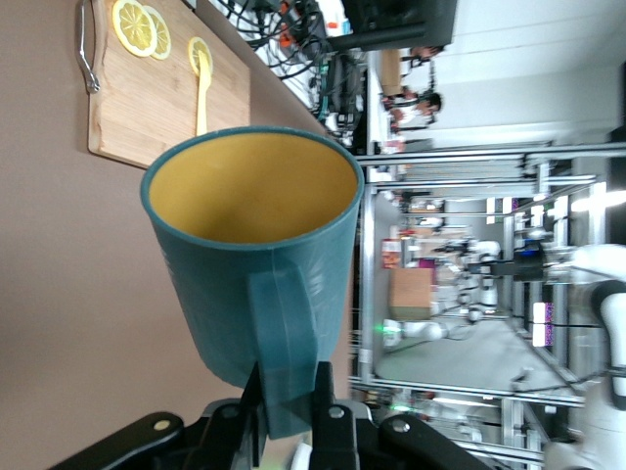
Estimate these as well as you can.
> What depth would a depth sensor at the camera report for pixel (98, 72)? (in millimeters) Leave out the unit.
393
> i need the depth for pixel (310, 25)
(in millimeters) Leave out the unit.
954
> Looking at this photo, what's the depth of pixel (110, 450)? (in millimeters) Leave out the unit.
98
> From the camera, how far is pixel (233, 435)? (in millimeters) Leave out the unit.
105
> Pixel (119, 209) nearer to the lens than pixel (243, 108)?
yes
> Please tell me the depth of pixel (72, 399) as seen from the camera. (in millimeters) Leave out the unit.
381
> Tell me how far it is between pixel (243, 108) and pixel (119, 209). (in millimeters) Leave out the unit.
331
